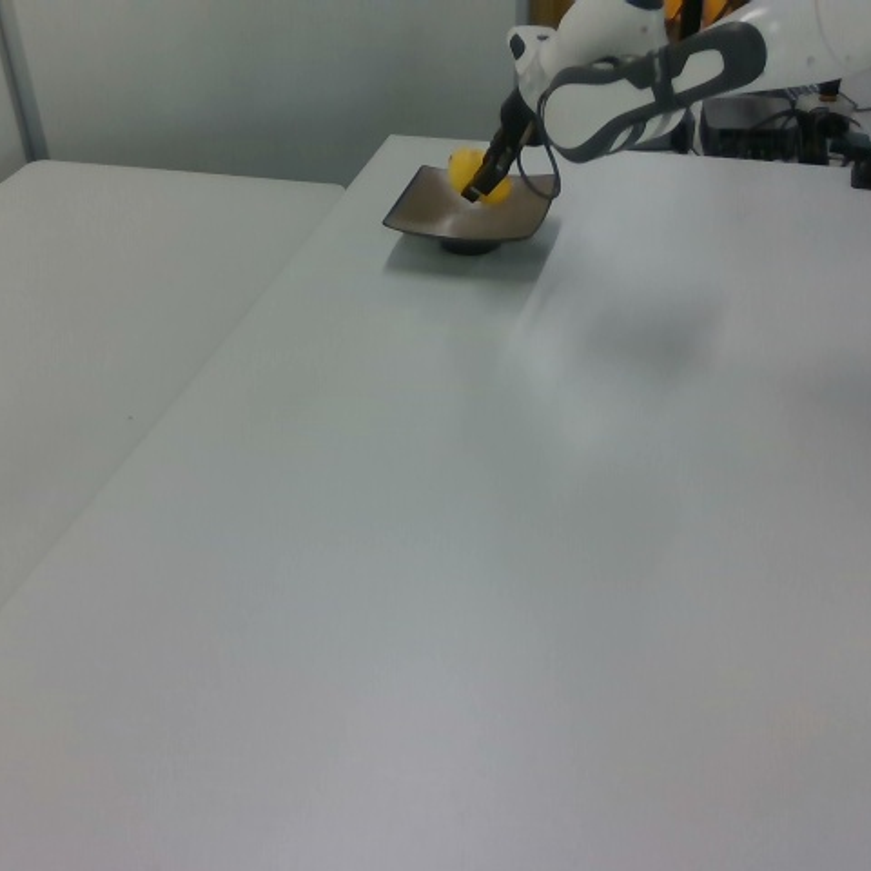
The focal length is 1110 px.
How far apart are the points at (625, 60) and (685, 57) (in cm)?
13.9
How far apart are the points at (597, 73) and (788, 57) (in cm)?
19.4
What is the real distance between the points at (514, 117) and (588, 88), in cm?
20.7
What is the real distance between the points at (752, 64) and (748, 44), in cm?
1.9
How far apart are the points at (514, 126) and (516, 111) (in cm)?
1.9
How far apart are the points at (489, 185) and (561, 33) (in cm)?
22.4
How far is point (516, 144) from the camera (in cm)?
139.6
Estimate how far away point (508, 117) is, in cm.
138.1
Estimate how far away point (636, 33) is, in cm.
121.7
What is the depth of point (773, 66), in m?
1.058
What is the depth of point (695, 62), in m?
1.087
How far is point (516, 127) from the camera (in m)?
1.379
